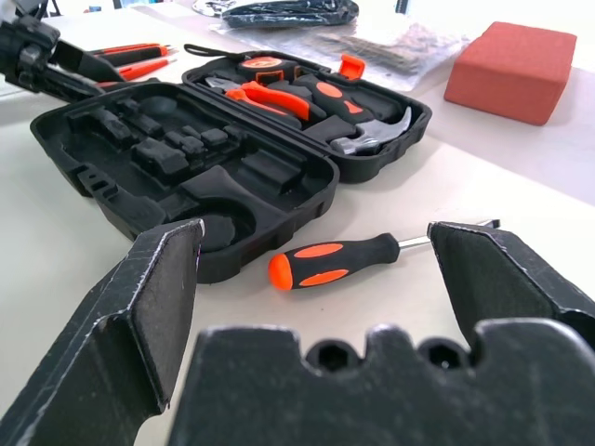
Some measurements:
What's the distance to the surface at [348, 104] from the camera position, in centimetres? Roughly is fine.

35 centimetres or so.

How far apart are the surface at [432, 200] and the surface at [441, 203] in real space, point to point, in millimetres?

My estimate is 7 millimetres.

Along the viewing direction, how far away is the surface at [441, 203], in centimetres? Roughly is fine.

Around 29 centimetres.

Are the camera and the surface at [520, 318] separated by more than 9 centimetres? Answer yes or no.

no

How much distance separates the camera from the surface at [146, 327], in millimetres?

Somewhere near 62 millimetres.

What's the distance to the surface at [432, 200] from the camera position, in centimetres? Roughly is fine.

29 centimetres.

